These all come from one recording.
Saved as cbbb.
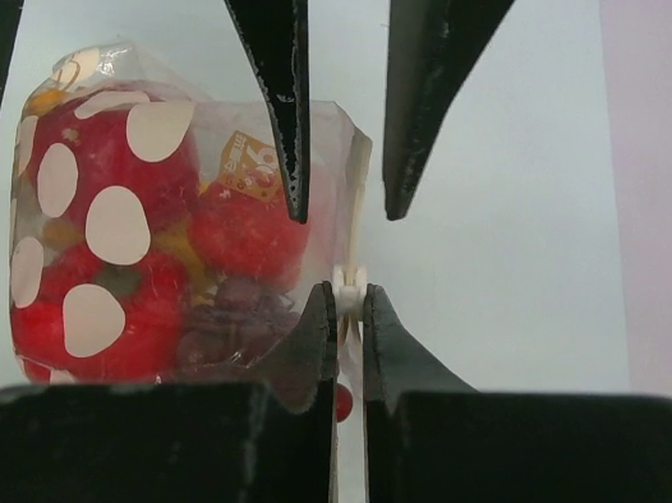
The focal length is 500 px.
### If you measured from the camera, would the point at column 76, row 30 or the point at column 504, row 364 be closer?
The point at column 76, row 30

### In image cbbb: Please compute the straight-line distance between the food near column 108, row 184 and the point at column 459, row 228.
38.9 centimeters

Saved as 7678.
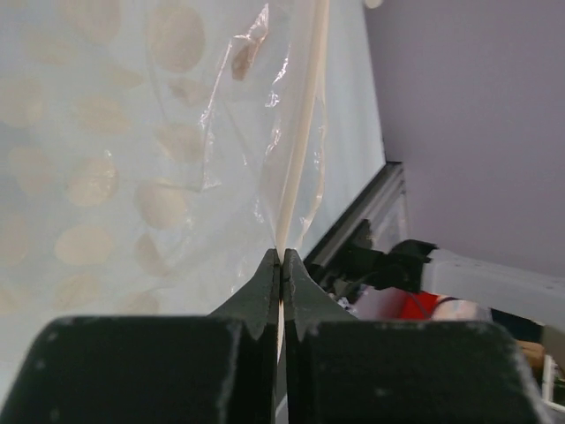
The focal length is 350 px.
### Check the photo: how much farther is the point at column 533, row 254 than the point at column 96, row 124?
47.2 centimeters

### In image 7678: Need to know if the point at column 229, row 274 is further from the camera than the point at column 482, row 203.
Nope

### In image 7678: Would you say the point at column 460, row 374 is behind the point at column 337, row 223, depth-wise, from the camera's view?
Nope

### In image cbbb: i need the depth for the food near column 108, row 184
20.1 centimeters

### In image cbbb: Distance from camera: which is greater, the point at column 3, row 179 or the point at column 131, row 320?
The point at column 3, row 179

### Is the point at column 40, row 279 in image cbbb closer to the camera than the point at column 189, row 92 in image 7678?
Yep

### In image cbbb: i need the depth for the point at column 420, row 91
11.3 centimeters

